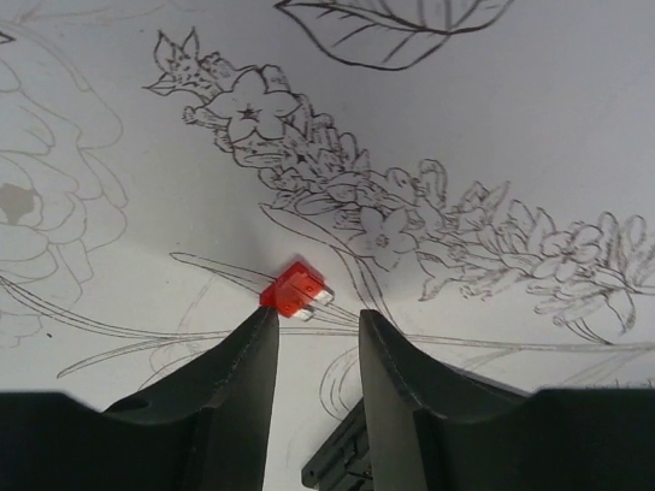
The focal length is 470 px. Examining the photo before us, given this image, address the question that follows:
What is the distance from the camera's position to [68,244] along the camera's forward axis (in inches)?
5.48

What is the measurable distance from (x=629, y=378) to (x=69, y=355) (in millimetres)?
216

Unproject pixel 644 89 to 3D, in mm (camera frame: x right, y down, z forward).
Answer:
(84, -41, 126)

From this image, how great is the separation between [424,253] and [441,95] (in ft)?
0.16

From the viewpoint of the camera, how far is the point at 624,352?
0.593ft

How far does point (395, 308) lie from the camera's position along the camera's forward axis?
161 millimetres

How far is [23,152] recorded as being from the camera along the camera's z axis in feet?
0.41

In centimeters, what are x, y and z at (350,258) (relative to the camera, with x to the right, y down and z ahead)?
(0.7, 0.4, 14.9)

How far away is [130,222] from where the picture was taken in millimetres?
137

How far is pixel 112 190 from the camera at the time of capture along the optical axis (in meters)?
0.13

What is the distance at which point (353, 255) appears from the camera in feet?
0.49

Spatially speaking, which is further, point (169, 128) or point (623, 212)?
point (623, 212)

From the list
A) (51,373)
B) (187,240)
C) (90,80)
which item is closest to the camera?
(90,80)

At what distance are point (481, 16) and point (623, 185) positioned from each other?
0.226 feet

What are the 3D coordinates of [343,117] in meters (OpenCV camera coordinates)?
(0.004, -0.033, 0.124)

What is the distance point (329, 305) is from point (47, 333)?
0.10 m

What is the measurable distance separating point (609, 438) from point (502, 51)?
10.8cm

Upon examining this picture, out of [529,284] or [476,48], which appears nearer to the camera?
[476,48]

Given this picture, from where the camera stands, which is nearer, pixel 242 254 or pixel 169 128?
pixel 169 128

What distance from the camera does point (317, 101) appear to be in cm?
12.2

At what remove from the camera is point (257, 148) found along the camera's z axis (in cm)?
12.7

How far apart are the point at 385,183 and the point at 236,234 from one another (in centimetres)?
4.6

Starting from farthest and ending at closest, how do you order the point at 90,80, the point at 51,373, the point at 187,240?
the point at 51,373 > the point at 187,240 > the point at 90,80
